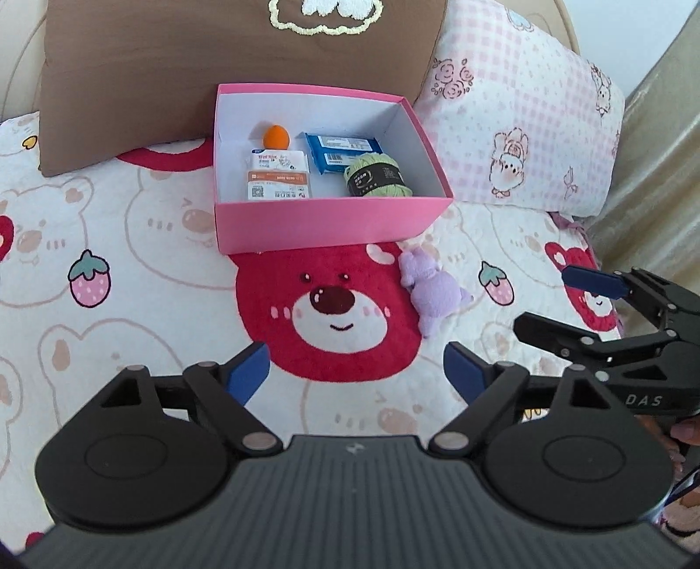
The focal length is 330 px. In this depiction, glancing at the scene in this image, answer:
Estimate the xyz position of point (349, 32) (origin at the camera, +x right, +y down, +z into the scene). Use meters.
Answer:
(-0.006, -0.328, 0.360)

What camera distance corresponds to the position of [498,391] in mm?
77

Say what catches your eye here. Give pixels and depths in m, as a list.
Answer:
- green yarn ball (379,177): 0.422 m
- blanket (131,245): 0.340 m
- box (333,228): 0.389 m
- orange ball (277,137): 0.438 m
- blue packet (339,151): 0.483 m
- white-and-orange carton (277,177): 0.414 m

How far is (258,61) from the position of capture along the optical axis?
1.180ft

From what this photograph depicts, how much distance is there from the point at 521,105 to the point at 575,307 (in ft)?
1.317

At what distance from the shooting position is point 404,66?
1.405 ft

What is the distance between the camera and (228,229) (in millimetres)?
332

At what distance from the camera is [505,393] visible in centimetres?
7.6

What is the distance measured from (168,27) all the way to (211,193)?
247 mm

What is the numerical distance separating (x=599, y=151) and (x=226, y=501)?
0.905m

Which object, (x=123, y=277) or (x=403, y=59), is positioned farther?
(x=403, y=59)

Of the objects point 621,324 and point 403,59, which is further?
point 621,324

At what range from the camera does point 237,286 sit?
0.367 metres

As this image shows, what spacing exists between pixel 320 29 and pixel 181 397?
1.475 feet

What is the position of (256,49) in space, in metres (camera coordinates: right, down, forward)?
(-0.130, -0.295, 0.346)

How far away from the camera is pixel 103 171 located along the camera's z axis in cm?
36.1

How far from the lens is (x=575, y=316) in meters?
0.520

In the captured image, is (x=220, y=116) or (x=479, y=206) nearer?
(x=220, y=116)
